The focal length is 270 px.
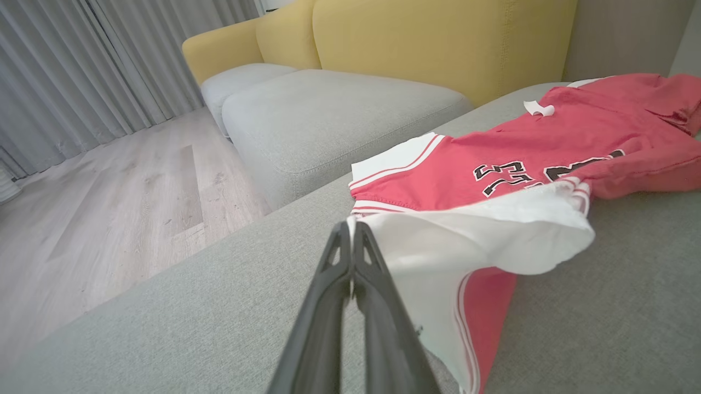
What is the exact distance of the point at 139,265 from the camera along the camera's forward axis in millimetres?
963

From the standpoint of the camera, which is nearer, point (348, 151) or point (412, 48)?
point (348, 151)

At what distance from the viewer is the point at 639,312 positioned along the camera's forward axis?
0.173 metres

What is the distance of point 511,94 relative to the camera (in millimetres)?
559

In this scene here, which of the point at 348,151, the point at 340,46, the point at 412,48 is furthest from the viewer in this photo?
the point at 340,46

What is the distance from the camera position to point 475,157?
13.07 inches

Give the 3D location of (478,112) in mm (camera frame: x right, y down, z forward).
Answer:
(243, -182, 499)

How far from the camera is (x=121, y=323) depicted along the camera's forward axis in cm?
27.5

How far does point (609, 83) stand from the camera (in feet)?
1.227

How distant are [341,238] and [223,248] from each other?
0.301m

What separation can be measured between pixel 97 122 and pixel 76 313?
2.825 metres

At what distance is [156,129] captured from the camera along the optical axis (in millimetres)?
2681

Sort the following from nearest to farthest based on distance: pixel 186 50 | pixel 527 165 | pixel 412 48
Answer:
pixel 527 165, pixel 412 48, pixel 186 50

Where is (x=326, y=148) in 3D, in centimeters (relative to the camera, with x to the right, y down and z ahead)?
(-5.1, -12.8, 57.1)

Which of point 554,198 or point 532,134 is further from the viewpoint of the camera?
point 532,134

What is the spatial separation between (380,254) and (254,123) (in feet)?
2.800

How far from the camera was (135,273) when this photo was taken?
92.8cm

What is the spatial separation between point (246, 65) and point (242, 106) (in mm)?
1443

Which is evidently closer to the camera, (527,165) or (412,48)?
(527,165)

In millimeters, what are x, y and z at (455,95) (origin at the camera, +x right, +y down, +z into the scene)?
(273, -293, 685)

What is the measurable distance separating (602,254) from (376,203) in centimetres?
20.4

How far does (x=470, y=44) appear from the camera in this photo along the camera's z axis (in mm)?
668

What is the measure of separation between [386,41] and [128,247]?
50.88 inches
